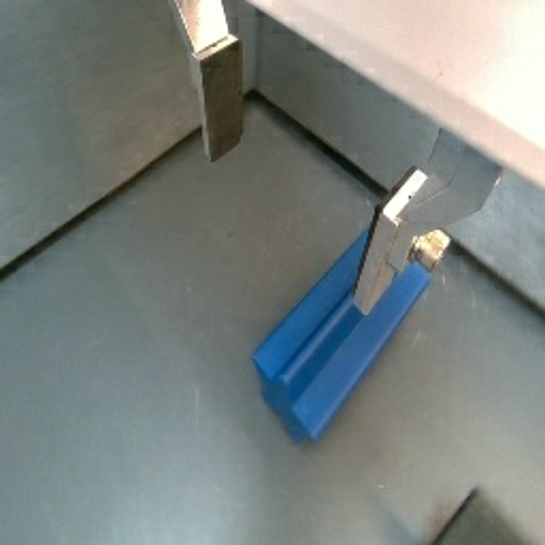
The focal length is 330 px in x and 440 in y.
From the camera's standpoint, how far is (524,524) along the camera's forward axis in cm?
15.8

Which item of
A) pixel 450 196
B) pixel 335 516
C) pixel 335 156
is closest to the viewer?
pixel 450 196

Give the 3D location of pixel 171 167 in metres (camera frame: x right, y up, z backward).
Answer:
(-0.075, 0.064, -0.265)

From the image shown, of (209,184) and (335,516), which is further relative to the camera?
(209,184)

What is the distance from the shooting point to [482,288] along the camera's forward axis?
221mm

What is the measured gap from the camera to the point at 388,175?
0.248 metres

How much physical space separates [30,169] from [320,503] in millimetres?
229

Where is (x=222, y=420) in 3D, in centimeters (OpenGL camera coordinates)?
(-2.3, -5.8, -17.7)

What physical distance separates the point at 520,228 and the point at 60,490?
283 millimetres

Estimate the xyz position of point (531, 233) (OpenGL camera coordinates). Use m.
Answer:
(0.166, 0.020, -0.206)

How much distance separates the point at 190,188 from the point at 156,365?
4.32 inches

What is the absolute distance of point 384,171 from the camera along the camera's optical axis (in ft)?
0.820

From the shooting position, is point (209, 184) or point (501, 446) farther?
point (209, 184)

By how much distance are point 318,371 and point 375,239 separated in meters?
0.064

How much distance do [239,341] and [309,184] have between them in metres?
0.116

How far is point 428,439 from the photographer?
6.89 inches

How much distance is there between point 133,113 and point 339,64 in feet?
0.536

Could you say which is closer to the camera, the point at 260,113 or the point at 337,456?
the point at 337,456

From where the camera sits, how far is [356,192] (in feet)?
0.848

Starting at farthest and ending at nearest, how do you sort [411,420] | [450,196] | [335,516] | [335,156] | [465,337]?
[335,156], [465,337], [411,420], [335,516], [450,196]

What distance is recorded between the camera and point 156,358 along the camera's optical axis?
0.191 metres

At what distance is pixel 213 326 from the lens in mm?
202

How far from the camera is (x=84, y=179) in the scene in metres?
0.230
